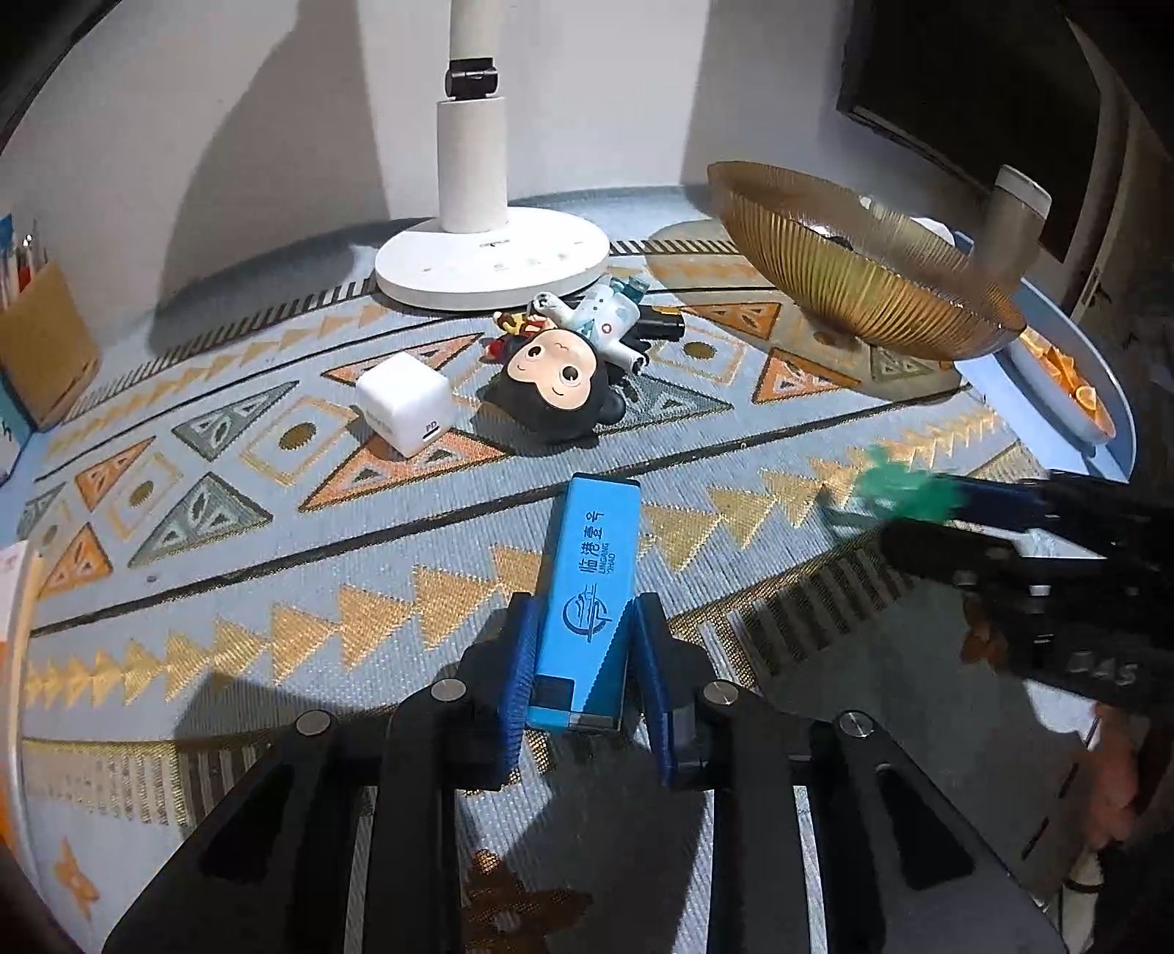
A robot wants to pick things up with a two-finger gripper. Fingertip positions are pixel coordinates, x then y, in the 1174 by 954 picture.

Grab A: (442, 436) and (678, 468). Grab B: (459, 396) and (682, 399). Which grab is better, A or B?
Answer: B

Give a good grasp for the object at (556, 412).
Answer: [[471, 352], [682, 379]]

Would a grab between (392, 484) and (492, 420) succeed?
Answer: No

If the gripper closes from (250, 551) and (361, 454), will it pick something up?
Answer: No

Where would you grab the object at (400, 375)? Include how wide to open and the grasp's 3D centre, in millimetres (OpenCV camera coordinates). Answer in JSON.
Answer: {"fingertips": [[348, 455], [460, 383]], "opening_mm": 56, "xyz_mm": [-70, -29, 168]}

